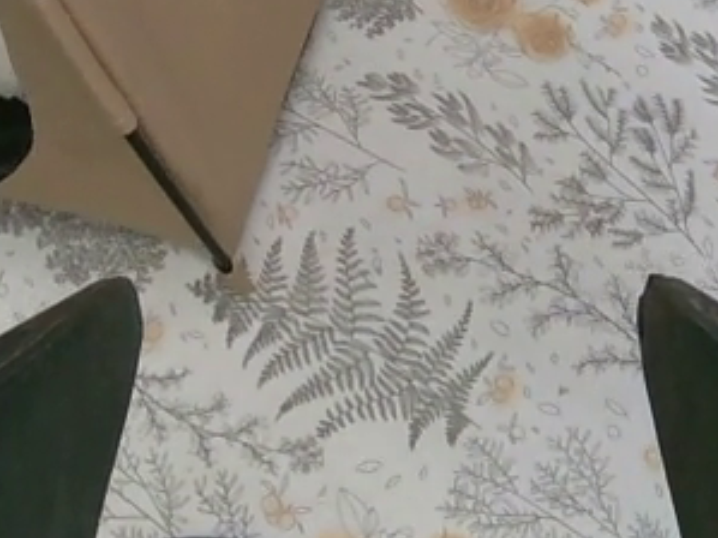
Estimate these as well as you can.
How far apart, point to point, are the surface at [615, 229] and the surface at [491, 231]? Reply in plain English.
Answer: Just about 63 millimetres.
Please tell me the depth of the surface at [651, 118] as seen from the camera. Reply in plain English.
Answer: Depth: 487 millimetres.
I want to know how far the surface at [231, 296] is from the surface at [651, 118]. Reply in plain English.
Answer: 238 millimetres
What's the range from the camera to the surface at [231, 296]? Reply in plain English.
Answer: It's 489 millimetres away.
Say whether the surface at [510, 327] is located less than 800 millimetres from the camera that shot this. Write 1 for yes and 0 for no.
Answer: 1
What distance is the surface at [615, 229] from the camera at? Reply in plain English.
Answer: Around 476 millimetres.
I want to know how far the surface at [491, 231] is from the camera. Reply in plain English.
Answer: Looks like 482 millimetres.
